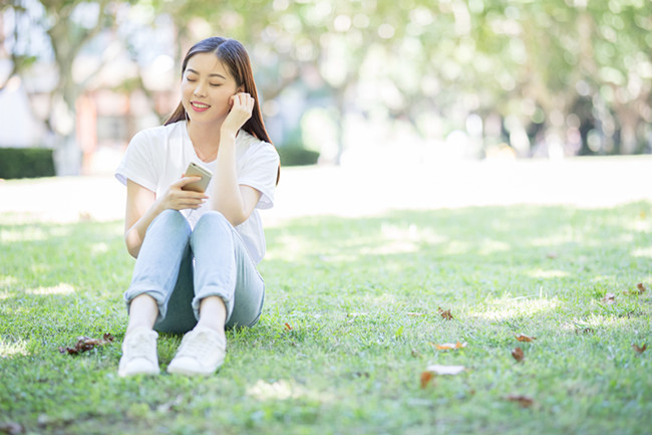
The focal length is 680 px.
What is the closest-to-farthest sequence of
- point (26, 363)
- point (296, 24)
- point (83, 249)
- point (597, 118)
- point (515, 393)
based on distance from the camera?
point (515, 393) → point (26, 363) → point (83, 249) → point (296, 24) → point (597, 118)

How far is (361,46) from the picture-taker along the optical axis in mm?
25828

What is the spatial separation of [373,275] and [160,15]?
16.7 metres

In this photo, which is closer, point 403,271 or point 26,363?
point 26,363

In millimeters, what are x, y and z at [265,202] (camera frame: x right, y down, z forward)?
(-312, -77, 3521)

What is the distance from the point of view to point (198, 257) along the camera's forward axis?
9.75ft

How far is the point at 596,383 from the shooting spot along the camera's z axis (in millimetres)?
2672

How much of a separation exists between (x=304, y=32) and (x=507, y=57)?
982 cm

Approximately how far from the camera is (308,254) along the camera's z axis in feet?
22.2

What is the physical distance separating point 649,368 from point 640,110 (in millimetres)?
37675

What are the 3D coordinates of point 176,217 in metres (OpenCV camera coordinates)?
(-0.68, 0.00, 3.10)

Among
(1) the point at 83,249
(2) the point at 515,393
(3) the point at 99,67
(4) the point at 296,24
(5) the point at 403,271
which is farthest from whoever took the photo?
(4) the point at 296,24

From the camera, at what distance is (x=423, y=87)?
4084 cm

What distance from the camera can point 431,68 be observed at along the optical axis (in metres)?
36.1

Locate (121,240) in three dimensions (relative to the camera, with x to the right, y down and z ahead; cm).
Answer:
(-228, 26, 766)

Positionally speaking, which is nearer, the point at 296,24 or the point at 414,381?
the point at 414,381

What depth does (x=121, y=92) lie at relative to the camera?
1065 inches

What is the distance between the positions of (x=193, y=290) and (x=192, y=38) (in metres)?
20.5

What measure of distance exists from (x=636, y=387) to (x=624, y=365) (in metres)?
0.30

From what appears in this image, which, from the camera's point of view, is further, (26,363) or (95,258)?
(95,258)

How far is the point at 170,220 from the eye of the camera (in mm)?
3080

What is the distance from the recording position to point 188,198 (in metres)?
3.10

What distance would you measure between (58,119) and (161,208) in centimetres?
1790
